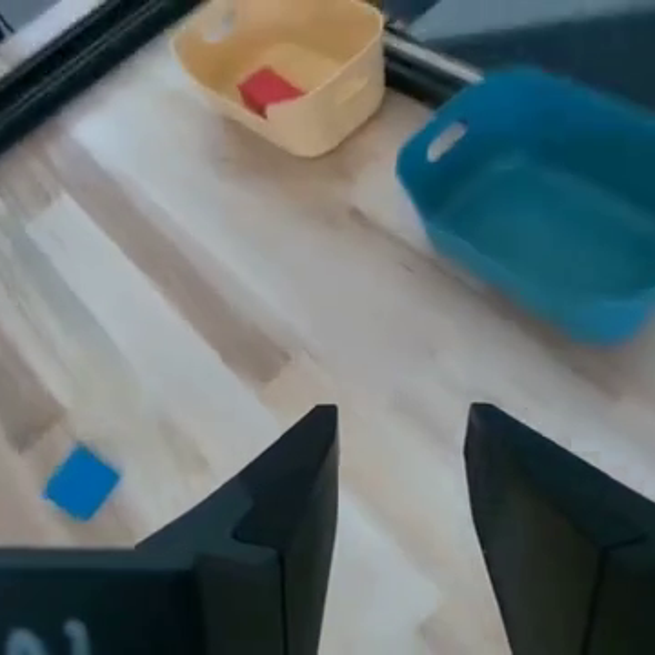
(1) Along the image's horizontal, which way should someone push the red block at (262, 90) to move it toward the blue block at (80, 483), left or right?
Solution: Left
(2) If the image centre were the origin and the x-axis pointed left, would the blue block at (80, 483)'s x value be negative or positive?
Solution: Positive
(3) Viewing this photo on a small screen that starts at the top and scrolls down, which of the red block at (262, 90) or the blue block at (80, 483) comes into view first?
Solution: The red block
